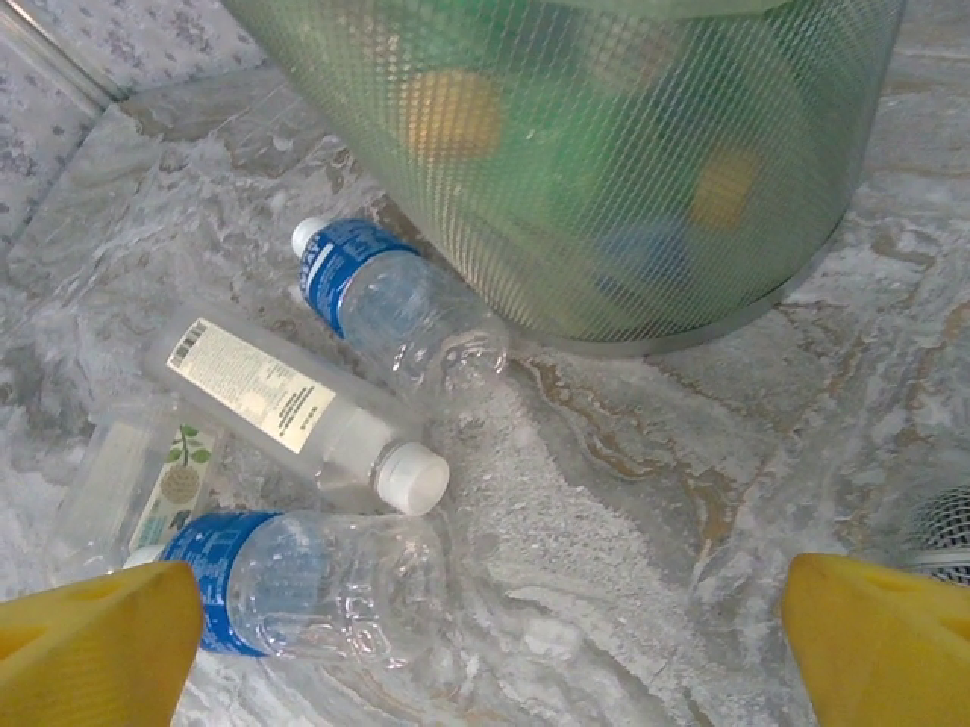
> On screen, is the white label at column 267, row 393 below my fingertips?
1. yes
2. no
2. no
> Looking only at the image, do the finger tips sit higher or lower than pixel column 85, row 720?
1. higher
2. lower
1. higher
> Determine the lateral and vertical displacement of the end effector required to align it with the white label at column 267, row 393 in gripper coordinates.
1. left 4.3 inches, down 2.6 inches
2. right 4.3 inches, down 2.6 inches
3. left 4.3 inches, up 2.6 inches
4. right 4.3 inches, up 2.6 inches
1. left 4.3 inches, down 2.6 inches
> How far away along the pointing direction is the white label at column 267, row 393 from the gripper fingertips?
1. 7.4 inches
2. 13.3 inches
1. 7.4 inches
